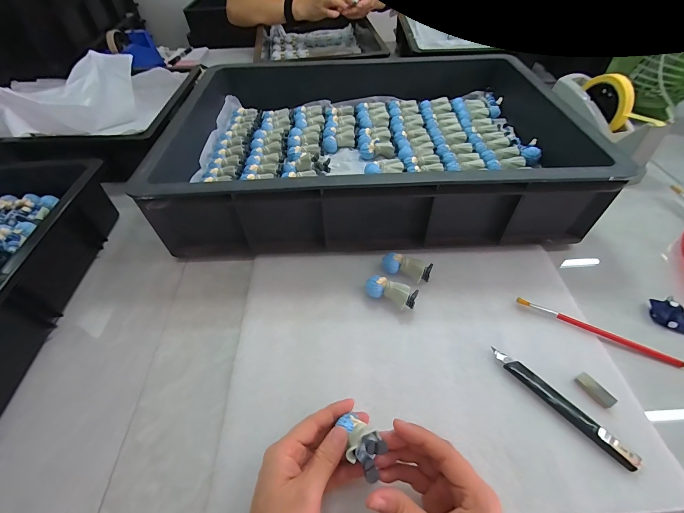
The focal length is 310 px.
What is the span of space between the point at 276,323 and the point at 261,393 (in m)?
0.080

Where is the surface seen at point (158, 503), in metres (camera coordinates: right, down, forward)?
(-0.157, 0.212, 0.265)

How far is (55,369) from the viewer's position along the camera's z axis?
1.125ft

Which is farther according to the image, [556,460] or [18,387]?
[18,387]

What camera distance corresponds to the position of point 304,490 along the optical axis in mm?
220

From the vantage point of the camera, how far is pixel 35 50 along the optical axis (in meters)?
0.681

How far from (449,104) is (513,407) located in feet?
1.772

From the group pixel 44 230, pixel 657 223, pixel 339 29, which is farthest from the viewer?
pixel 339 29

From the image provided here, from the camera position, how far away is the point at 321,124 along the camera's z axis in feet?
1.915

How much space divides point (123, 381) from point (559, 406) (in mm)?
448

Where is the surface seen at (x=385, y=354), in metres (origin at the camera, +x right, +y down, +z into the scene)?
(0.048, 0.108, 0.342)

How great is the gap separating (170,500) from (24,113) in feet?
2.207

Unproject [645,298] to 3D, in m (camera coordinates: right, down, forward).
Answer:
(0.366, 0.051, 0.376)

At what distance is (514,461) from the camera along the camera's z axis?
0.909ft

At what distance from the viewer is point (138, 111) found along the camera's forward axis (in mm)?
678

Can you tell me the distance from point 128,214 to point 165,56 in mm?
704

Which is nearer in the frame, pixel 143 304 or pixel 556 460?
pixel 556 460

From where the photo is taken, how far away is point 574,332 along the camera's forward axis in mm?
351

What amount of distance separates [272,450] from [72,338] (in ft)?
0.988

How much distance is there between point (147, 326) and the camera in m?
0.379

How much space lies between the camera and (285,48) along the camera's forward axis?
918mm

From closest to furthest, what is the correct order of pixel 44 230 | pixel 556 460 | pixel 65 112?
pixel 556 460
pixel 44 230
pixel 65 112

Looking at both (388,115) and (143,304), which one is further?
(388,115)
